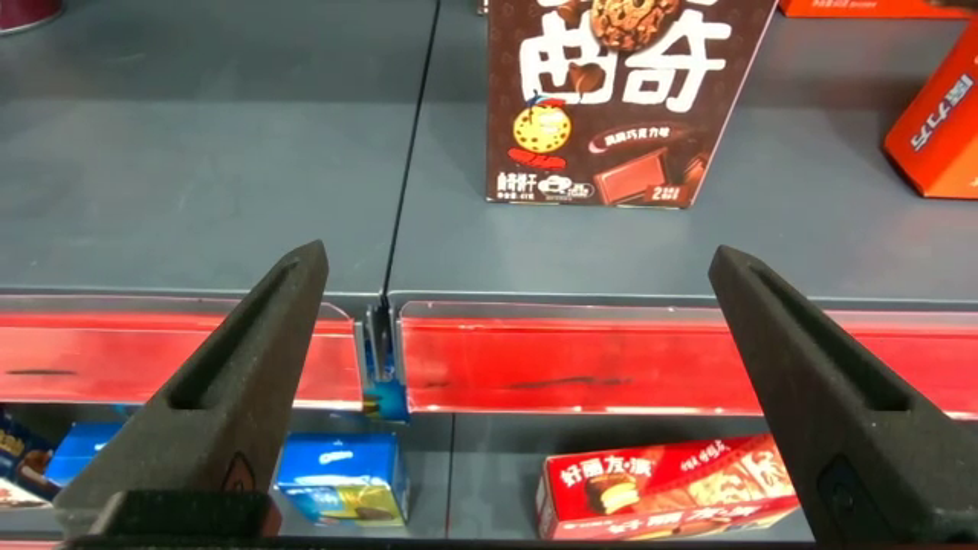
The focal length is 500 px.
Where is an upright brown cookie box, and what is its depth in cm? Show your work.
Position in the image: (612, 100)
Edge pixels: (488, 101), (734, 104)
Apparent span = sqrt((734 - 488)^2 + (104 - 101)^2) = 246 px
True span: about 10.8 cm
Distance = focal length * true span / apparent span = 500 * 10.8 / 246 = 22.0 cm
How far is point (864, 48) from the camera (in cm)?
34.6
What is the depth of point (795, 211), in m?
0.251
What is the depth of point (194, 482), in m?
0.063
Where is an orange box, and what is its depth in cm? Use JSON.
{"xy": [940, 122], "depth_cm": 24.3}
